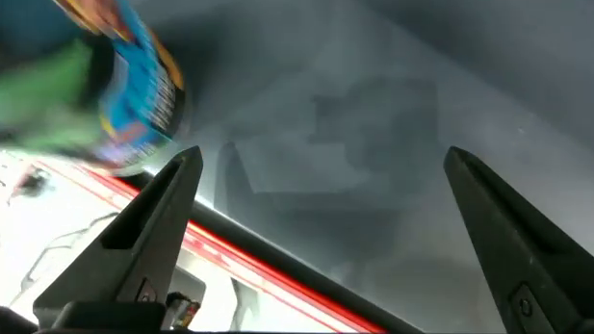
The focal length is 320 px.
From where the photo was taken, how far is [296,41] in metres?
0.167

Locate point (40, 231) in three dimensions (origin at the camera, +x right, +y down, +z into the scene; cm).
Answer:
(-81.2, 20.5, 99.5)

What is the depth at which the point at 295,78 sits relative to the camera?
0.539 feet

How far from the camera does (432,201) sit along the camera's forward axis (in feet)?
0.547

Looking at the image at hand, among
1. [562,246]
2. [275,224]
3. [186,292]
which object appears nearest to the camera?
[562,246]

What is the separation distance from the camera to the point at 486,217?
0.316 feet

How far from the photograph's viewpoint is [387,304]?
0.517 ft

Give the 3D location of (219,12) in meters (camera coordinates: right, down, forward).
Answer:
(-0.040, -0.080, 0.163)

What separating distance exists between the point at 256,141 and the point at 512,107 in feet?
0.479

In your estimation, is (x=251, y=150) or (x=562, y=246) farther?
(x=251, y=150)

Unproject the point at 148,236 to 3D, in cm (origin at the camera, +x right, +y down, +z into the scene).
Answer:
(-3.8, 1.8, 8.0)

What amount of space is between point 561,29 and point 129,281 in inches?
9.98

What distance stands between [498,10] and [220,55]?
0.162 m

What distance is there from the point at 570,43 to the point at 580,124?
0.161 feet

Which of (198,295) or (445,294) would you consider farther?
(198,295)

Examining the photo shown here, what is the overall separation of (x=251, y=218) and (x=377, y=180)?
67mm

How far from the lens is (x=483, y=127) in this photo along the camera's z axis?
17.6 centimetres

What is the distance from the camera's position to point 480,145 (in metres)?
0.174

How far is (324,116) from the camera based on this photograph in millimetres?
164

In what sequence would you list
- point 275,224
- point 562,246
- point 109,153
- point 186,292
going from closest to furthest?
point 562,246
point 109,153
point 275,224
point 186,292

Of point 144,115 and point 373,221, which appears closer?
point 144,115

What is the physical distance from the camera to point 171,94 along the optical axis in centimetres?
13.9

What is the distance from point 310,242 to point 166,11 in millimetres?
138
